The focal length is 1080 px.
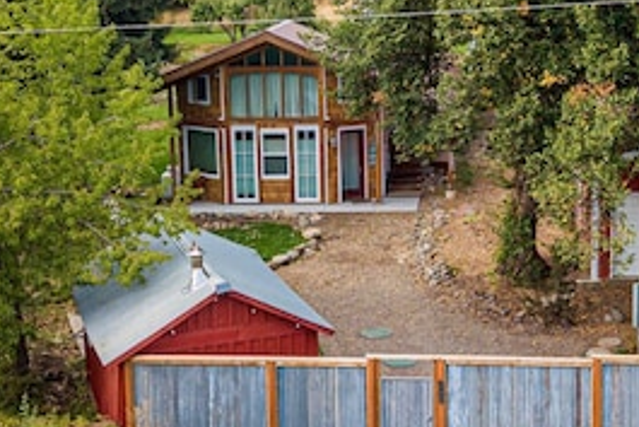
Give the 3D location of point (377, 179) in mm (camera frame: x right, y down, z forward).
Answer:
(1458, -848, 26994)

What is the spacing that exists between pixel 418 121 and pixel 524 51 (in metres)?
3.00

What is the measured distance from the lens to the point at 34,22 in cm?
1521

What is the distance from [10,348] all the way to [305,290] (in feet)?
23.6

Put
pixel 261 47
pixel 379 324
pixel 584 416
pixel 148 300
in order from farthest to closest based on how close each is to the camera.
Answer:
pixel 261 47
pixel 379 324
pixel 148 300
pixel 584 416

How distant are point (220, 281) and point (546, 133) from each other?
578 centimetres

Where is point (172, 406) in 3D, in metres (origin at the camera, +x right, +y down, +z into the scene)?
(-1.66, 2.20, 12.90)

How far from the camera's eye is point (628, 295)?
63.3 feet

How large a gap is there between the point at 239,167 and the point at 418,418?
15.3 meters

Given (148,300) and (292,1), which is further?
(292,1)

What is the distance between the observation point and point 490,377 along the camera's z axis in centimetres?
1207

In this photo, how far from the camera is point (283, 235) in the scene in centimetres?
2456

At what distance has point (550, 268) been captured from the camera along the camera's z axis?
772 inches

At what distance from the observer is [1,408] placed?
49.4 feet

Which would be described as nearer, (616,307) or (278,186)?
(616,307)

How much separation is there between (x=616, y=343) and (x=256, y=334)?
20.9 ft

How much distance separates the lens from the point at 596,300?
1920 centimetres

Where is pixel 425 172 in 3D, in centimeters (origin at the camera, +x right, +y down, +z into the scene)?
(287, -111, 2906)

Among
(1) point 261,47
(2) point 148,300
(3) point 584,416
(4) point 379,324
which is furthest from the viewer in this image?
(1) point 261,47

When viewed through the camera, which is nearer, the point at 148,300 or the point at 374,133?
the point at 148,300

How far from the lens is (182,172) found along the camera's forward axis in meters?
27.7

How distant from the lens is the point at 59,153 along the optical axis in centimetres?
1447

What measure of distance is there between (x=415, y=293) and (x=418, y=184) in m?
8.41
